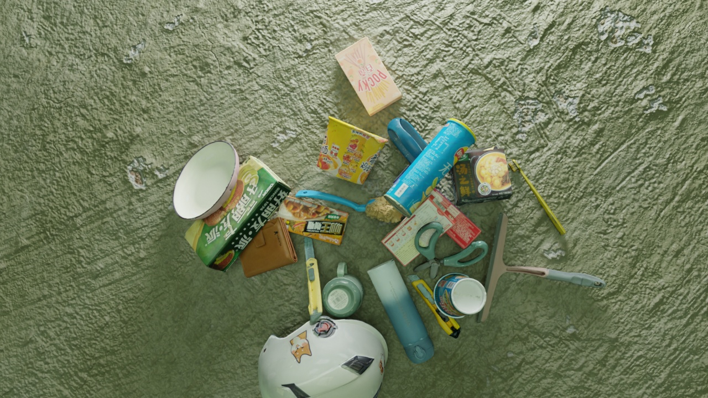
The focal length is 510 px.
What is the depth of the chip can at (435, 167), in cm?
102.4
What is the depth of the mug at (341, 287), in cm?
107.5
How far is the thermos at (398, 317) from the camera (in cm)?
108.0
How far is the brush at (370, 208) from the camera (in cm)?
110.5
